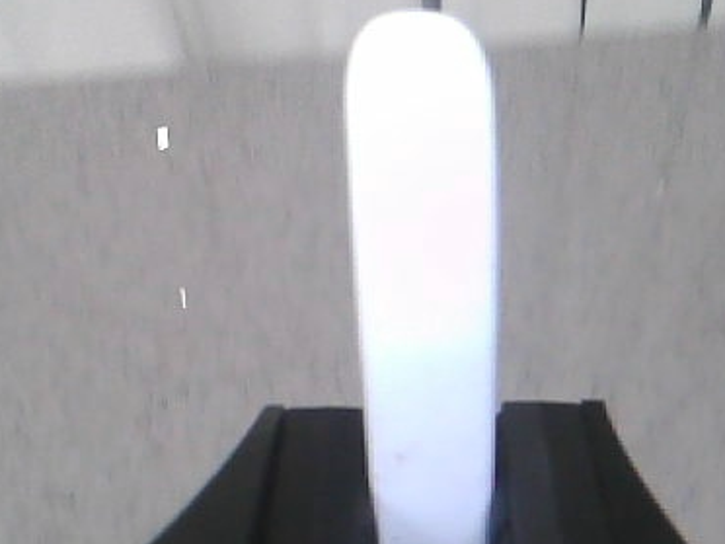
Q: Between the spot at (90, 375) and the spot at (275, 482), which is further from where the shot was taken?
A: the spot at (90, 375)
Q: How far away from the viewer does the spot at (369, 86) sit, in centimeters?
A: 8.4 centimetres
Q: How much farther away does the spot at (494, 12) sit than the spot at (287, 519), in centimeters?
A: 51.4 centimetres
Q: Can you tell how far the spot at (688, 281) is from the camera, in centimeters?
A: 48.8 centimetres
Q: What's the distance to the spot at (616, 525) from the camera position, in centimeters?
A: 9.0 centimetres
